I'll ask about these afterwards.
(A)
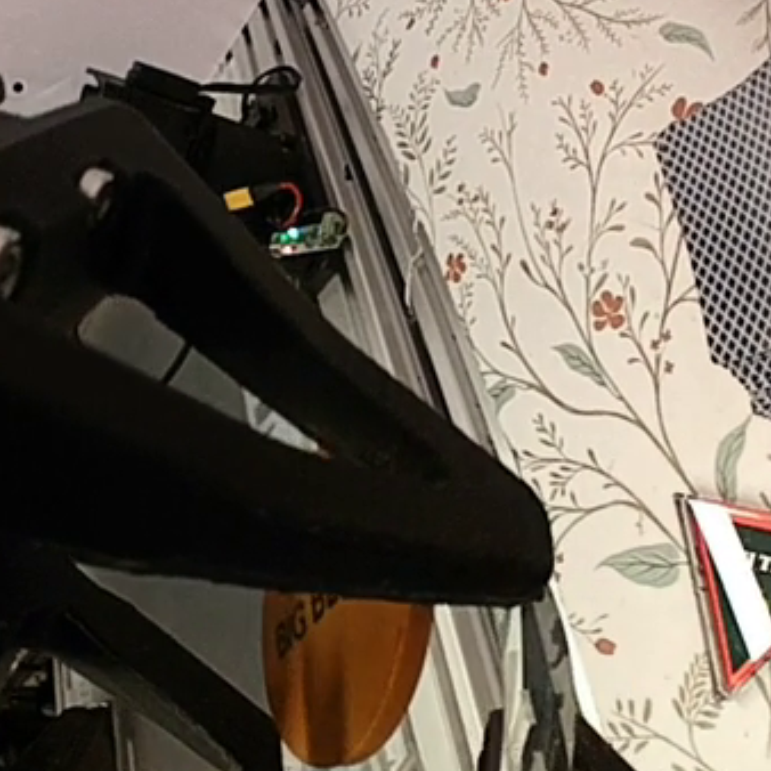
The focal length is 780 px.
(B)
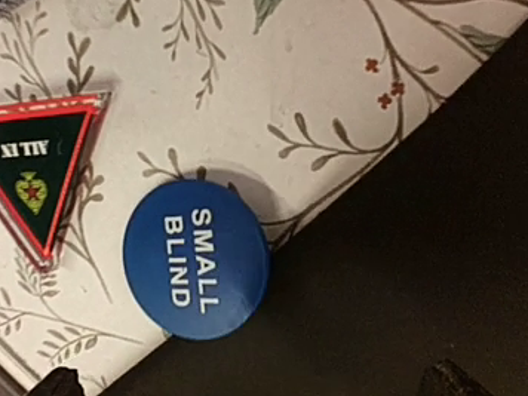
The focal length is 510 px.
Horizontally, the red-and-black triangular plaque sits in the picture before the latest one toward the right.
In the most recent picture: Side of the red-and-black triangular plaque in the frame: left.
